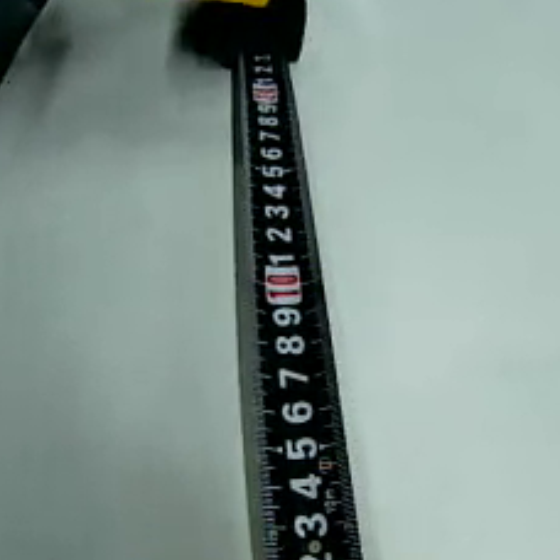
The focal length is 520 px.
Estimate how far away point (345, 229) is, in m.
0.18
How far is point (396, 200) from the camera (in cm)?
18.2
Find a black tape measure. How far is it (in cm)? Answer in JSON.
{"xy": [298, 453], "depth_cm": 13.1}
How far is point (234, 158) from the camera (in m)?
0.19
